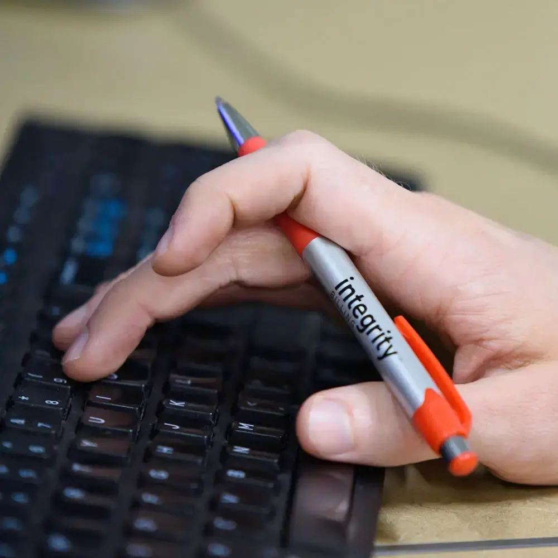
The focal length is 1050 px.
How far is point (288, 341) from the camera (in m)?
0.346
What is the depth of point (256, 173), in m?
0.313
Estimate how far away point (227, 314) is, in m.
0.354
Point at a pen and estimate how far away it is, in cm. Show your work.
Location: (377, 328)
Endpoints: (215, 100), (475, 468)
Size in pixels = sqrt((475 - 215)^2 + (468 - 100)^2) = 451 px
True size: about 12.7 cm
Distance = focal length * true size / size in pixels = 1050 * 12.7 / 451 = 29.6 cm
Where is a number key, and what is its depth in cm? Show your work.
Location: (42, 398)
Endpoints: (14, 393), (69, 403)
Size in pixels = sqrt((69 - 14)^2 + (403 - 393)^2) = 56 px
True size: about 1.7 cm
Distance = focal length * true size / size in pixels = 1050 * 1.7 / 56 = 31.9 cm
